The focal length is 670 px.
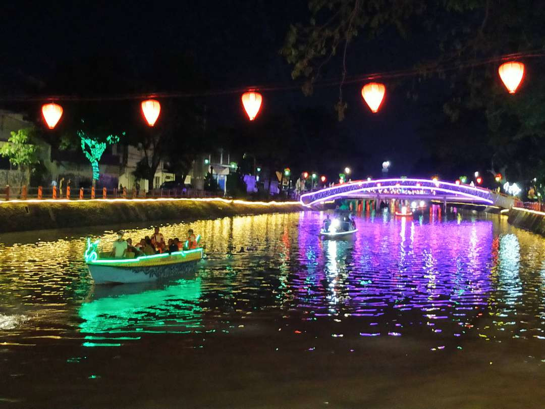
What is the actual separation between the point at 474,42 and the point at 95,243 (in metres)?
12.5

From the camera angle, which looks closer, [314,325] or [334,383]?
[334,383]

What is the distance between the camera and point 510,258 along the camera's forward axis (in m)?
32.8

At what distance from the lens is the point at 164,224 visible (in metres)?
51.3

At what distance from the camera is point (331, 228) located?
43500 millimetres

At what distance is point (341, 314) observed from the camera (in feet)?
55.9

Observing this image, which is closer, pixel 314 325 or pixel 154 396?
pixel 154 396

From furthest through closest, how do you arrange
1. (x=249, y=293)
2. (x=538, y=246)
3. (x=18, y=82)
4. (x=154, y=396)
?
1. (x=18, y=82)
2. (x=538, y=246)
3. (x=249, y=293)
4. (x=154, y=396)

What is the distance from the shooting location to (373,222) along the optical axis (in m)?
69.9

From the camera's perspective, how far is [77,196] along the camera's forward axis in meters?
48.4

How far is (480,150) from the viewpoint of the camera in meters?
75.8

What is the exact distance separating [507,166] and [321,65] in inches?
2475

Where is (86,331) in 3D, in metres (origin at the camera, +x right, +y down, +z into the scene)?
(-4.03, 2.75, 14.61)

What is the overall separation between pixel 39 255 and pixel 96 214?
63.0 ft

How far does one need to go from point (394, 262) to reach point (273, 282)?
877 cm

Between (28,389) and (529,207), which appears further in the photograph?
(529,207)

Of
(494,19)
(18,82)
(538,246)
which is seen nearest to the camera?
(494,19)

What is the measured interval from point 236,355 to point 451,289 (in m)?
11.4

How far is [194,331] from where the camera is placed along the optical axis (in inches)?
575

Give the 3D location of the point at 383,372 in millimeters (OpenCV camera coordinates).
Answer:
(1883, 2847, 11398)

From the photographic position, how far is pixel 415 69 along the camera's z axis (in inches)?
583

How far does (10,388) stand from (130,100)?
148 ft

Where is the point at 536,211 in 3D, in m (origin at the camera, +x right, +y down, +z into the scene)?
(22.60, 0.63, 57.62)
